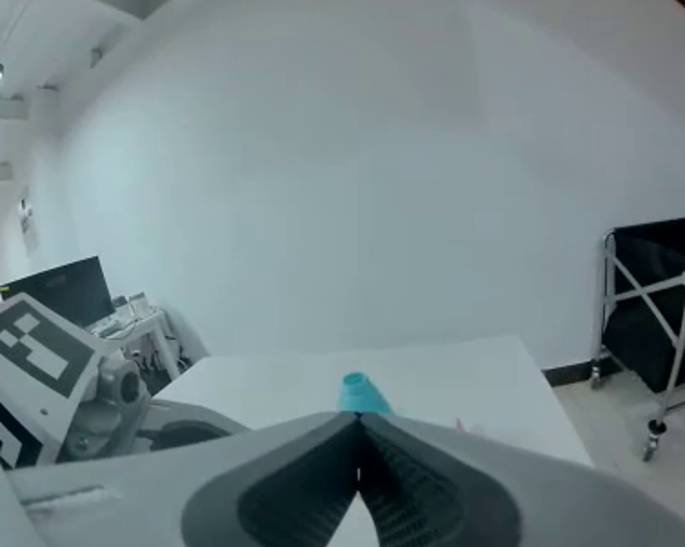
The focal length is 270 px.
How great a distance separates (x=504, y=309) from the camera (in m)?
1.133

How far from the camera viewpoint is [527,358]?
0.405m

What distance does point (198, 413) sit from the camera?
0.568 ft

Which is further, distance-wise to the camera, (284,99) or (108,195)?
(108,195)

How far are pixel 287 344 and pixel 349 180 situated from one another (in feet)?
3.011

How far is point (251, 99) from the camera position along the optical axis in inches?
45.89

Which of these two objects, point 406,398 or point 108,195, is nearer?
point 406,398

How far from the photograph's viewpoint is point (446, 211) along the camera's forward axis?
1.091 m

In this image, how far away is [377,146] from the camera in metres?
1.090

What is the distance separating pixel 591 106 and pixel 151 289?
8.612 ft

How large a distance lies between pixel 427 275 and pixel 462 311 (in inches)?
9.42

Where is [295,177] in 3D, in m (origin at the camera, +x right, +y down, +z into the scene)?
(-0.219, -0.440, 1.216)

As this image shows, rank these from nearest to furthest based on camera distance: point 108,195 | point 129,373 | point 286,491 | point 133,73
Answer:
point 286,491 < point 129,373 < point 133,73 < point 108,195

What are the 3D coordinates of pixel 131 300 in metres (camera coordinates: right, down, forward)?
(-1.259, 0.160, 1.431)

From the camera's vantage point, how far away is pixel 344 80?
1045 millimetres

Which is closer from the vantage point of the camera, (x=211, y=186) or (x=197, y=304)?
(x=211, y=186)

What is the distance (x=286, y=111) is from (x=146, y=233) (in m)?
1.179

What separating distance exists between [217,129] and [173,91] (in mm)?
427

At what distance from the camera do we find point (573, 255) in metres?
0.986

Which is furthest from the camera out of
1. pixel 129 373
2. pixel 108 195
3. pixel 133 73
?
pixel 108 195

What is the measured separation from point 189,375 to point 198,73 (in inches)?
58.26

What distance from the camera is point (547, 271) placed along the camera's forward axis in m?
1.036

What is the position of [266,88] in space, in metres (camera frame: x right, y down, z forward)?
(-0.367, -0.868, 1.135)
